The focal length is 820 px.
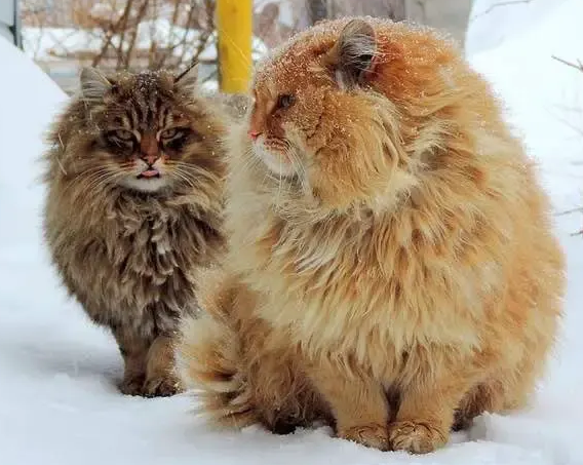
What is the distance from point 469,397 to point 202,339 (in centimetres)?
72

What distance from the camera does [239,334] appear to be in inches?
84.8

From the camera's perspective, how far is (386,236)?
1.84m

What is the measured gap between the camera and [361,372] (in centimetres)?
194

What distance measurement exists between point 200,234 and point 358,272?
1322 mm

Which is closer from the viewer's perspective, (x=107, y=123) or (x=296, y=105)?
(x=296, y=105)

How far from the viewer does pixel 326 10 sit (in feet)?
29.5

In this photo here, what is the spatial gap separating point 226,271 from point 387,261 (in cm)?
58

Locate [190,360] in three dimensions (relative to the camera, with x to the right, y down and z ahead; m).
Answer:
(-0.27, 0.35, 2.23)

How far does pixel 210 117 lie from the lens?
3.14 meters

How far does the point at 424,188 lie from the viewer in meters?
1.84

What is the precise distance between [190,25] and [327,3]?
1.57 m

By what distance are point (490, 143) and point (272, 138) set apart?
1.62 feet

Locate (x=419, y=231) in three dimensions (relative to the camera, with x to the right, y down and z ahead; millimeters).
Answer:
(284, -2, 1834)

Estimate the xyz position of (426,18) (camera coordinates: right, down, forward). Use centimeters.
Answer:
(138, -218, 844)

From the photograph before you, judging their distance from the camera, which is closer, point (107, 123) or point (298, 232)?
point (298, 232)

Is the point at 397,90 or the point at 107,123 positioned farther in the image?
the point at 107,123

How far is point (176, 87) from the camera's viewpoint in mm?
3103

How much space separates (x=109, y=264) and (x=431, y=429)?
1.46 meters

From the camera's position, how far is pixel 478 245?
72.2 inches

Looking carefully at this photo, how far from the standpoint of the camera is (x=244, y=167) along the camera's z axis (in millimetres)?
2025
